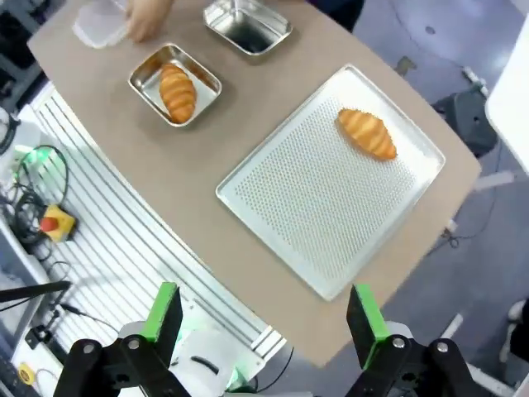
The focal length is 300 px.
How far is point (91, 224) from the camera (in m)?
0.695
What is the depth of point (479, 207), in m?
1.455
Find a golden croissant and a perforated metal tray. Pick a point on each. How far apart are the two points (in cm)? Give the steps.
Golden croissant: pixel (366, 130), depth ≈ 54.1 cm
Perforated metal tray: pixel (322, 203), depth ≈ 57.2 cm
Offset in the image plane ≈ 16.2 cm
Depth offset = 57.2 − 54.1 = 3.1 cm
Straight-line distance = √(offset in the image plane² + depth offset²) = √(16.2² + 3.1²) = 16.5 cm
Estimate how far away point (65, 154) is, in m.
0.712
